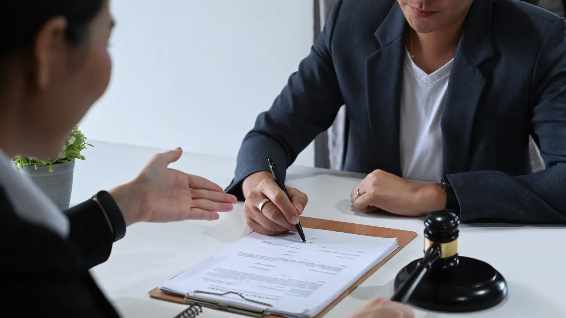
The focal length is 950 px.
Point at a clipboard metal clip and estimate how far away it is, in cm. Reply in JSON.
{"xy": [226, 304], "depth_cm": 103.0}
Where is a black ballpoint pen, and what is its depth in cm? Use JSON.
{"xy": [285, 189], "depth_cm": 127.8}
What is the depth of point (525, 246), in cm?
118.8
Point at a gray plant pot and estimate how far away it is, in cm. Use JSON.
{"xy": [53, 182], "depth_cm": 127.2}
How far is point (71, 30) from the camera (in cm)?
82.9
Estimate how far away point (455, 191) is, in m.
1.284
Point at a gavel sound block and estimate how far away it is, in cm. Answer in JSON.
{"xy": [448, 273], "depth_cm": 105.2}
